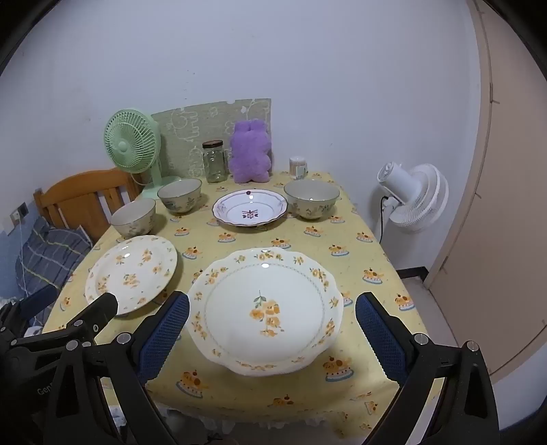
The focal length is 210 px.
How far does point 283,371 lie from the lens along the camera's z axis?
0.620 feet

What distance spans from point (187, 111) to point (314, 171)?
0.530m

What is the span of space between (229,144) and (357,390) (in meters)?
0.781

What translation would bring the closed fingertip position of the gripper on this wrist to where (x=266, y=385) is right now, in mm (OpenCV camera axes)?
(-7, 141, 73)

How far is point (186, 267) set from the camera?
0.370 meters

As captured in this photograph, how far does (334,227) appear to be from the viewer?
1.519ft

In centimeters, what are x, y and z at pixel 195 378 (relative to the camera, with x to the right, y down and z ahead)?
(-9.4, 17.8, 20.4)

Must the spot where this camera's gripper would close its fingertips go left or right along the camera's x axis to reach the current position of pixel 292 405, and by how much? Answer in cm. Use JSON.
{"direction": "right", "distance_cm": 2.2}

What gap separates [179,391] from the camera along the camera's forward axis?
187 millimetres

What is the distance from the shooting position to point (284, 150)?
28.87 inches

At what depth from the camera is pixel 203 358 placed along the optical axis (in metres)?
0.229

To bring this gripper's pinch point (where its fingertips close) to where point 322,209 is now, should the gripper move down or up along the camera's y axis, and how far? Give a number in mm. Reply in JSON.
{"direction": "up", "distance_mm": 90}

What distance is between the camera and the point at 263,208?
526mm

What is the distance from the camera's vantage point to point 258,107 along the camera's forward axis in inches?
25.14

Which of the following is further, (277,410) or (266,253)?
(266,253)

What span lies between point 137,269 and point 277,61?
738 mm

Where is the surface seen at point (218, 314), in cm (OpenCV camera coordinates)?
(-7.6, 11.4, 27.9)

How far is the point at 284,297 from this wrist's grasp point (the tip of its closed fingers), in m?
0.188

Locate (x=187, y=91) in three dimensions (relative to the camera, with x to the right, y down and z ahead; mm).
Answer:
(-300, -509, 580)

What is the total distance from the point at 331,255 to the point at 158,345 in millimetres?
353

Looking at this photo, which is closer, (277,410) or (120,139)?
(277,410)

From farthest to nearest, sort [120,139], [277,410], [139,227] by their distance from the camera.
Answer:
[120,139], [139,227], [277,410]

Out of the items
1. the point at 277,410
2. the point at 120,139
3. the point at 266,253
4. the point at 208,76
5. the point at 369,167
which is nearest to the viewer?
the point at 277,410

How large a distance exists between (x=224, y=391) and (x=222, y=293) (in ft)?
0.494

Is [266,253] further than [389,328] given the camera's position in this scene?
Yes

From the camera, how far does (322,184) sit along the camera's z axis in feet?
1.651

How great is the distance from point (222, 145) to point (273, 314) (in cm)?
58.2
